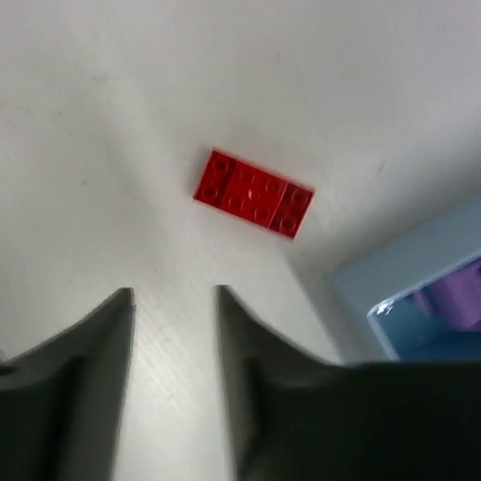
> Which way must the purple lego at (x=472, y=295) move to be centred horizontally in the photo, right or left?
left
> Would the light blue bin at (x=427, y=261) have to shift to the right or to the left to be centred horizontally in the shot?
left
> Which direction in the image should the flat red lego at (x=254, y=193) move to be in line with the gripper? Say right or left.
left
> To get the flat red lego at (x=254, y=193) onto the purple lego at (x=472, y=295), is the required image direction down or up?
down
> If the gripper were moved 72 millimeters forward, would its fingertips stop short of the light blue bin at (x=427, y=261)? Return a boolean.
false
